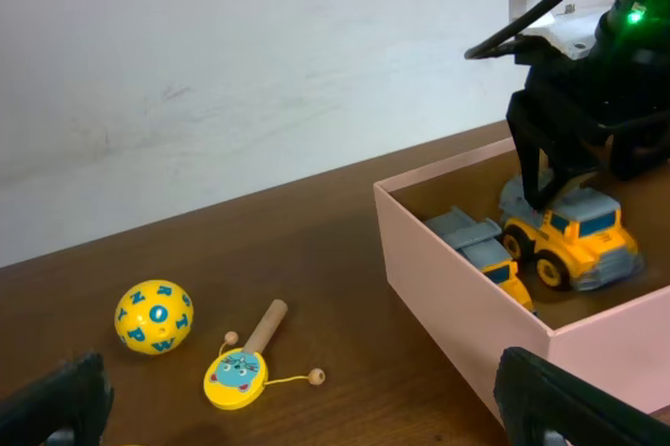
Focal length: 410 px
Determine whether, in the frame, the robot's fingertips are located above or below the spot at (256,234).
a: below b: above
a
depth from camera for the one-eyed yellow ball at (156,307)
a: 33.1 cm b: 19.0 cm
a
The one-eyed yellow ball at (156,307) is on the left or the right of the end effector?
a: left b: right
a
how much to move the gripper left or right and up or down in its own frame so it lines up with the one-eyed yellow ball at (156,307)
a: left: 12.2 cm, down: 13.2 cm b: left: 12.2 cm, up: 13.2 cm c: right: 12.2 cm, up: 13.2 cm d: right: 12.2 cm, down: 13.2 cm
a
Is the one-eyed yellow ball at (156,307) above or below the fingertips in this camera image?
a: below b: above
b
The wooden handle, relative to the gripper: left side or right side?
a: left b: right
a
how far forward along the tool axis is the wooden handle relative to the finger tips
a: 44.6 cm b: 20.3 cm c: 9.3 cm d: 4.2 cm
b
